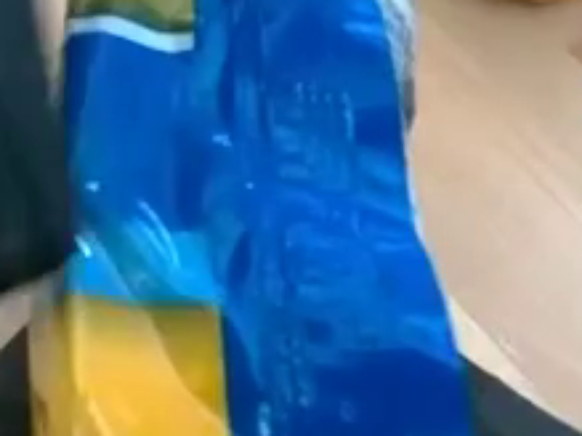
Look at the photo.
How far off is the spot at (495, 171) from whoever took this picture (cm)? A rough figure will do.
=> 22 centimetres.
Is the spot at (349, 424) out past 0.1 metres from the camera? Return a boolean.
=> False
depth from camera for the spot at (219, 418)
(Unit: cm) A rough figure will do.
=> 6 centimetres.
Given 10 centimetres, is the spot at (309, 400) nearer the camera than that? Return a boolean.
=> True
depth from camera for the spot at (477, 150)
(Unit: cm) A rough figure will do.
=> 23 centimetres.
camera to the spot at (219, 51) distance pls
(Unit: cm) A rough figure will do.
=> 8 centimetres.
